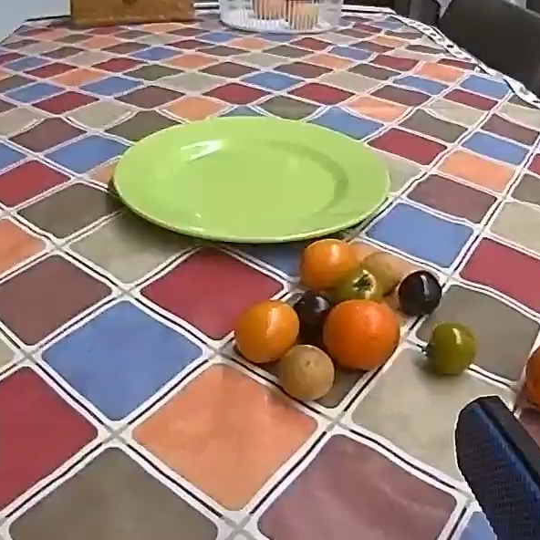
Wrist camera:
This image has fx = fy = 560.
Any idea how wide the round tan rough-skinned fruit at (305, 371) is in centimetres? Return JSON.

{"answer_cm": 3}

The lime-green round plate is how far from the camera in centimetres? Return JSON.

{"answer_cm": 47}

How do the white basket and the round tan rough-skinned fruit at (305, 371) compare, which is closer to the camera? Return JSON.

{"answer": "round tan rough-skinned fruit"}

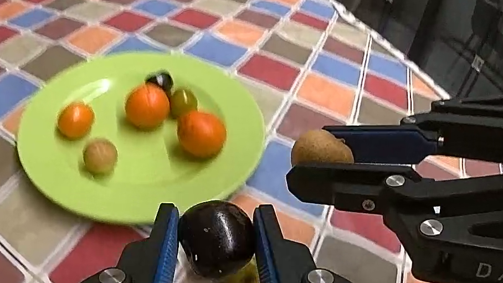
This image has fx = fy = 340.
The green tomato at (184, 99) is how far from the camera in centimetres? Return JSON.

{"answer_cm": 31}

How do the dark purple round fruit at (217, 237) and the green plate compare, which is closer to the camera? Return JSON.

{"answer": "dark purple round fruit"}

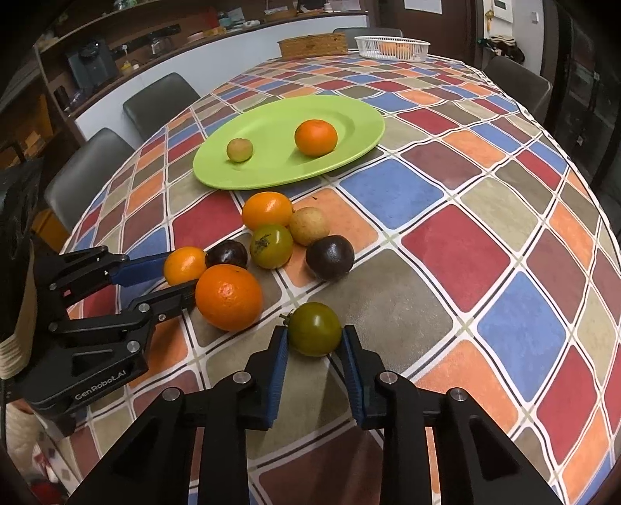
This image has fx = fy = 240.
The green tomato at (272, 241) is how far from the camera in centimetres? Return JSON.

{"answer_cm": 14}

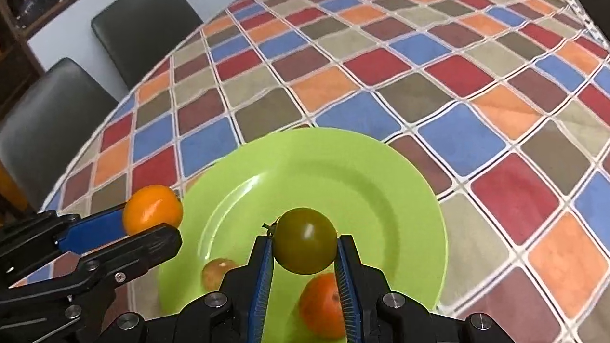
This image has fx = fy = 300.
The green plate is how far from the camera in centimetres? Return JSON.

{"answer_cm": 22}

